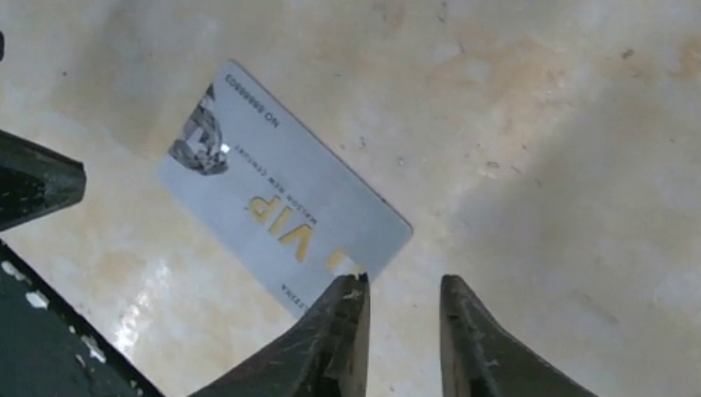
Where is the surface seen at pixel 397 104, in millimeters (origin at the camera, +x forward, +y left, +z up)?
(195, -15, 29)

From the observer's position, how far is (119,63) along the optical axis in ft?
0.770

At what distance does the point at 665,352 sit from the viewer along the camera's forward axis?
6.81 inches

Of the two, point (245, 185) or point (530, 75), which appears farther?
point (245, 185)

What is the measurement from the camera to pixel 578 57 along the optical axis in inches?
6.72

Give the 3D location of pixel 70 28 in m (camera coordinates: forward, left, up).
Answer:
(0.241, 0.101, 0.062)

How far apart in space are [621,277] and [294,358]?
0.118 meters

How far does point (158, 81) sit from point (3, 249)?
10.8 centimetres

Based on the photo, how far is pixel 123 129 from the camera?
0.239 meters

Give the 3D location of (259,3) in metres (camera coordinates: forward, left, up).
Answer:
(0.208, 0.029, 0.063)

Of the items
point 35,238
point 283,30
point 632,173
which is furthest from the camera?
point 35,238

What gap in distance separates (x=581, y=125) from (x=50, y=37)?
19.4cm

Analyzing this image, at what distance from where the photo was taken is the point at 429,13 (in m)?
0.186

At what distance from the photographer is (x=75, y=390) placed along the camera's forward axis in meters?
0.269

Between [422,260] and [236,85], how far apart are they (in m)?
0.085

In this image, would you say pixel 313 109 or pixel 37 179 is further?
pixel 313 109

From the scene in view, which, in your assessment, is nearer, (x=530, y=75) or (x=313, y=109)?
(x=530, y=75)

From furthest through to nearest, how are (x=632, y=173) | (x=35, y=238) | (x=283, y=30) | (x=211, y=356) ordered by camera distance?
1. (x=35, y=238)
2. (x=211, y=356)
3. (x=283, y=30)
4. (x=632, y=173)

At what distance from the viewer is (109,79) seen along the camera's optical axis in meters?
0.238

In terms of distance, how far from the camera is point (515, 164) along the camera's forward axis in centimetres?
18.2

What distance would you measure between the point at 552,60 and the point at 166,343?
0.174 meters

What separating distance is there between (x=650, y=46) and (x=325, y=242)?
11.6 cm

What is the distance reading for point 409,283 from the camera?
20.2 centimetres
